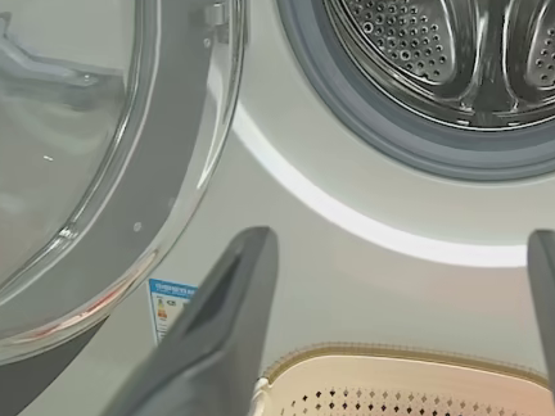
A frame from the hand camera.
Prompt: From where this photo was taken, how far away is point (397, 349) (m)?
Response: 0.567

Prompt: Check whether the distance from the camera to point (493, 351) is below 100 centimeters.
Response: yes

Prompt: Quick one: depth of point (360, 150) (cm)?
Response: 52.1

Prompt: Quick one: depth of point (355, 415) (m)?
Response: 0.577

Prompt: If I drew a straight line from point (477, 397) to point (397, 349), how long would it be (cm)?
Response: 8.2

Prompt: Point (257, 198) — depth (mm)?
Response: 555

